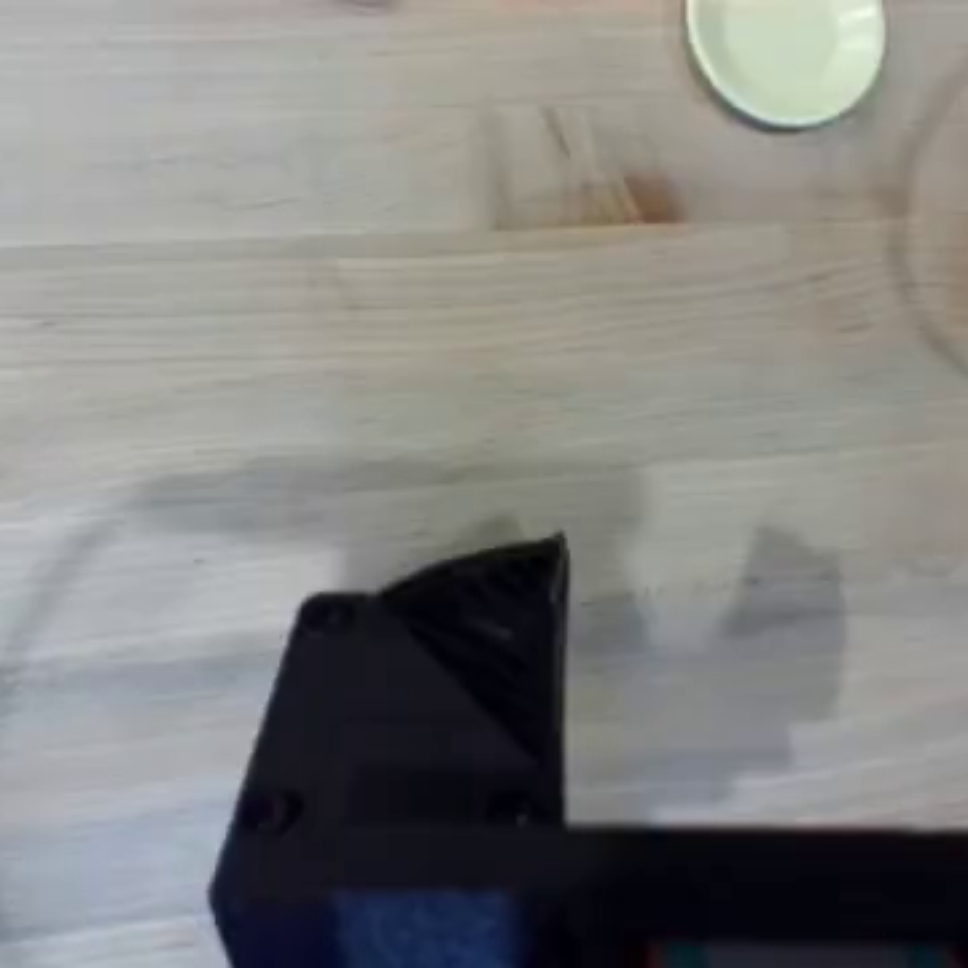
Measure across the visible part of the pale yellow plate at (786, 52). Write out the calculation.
True size ≈ 7.3 cm
Opposite edges: (697, 64), (880, 64)
Apparent size = 880 - 697 = 183 px
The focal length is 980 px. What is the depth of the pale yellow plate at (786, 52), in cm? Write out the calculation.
Distance = focal length · true size / apparent size = 980 · 7.3 / 183 = 39.1 cm
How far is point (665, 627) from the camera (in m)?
0.366
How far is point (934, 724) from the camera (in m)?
0.386
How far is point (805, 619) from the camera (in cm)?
37.7
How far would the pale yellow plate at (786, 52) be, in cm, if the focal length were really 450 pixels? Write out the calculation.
Distance = focal length · true size / apparent size = 450 · 7.3 / 183 = 18.0 cm
